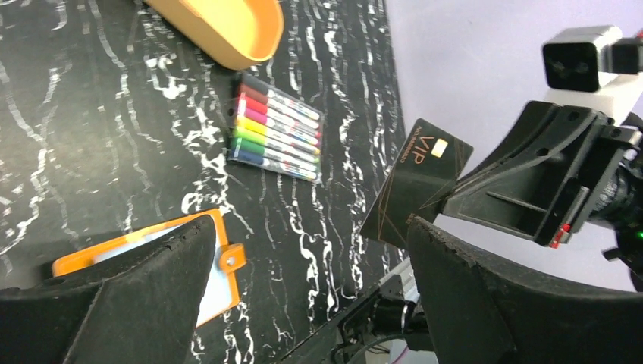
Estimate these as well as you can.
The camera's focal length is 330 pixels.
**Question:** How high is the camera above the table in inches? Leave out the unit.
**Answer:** 11.7

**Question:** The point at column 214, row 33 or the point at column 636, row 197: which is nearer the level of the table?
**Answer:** point at column 214, row 33

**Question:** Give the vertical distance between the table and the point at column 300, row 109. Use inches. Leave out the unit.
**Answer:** 0.6

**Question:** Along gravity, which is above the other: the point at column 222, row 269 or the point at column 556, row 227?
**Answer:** point at column 556, row 227

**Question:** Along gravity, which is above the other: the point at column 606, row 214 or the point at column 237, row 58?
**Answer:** point at column 606, row 214

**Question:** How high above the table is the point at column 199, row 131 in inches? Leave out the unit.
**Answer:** 0.0

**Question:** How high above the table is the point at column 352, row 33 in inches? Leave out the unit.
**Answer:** 0.0

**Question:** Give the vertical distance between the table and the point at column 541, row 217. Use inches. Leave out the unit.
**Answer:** 10.7

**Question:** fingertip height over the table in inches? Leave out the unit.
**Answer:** 7.8

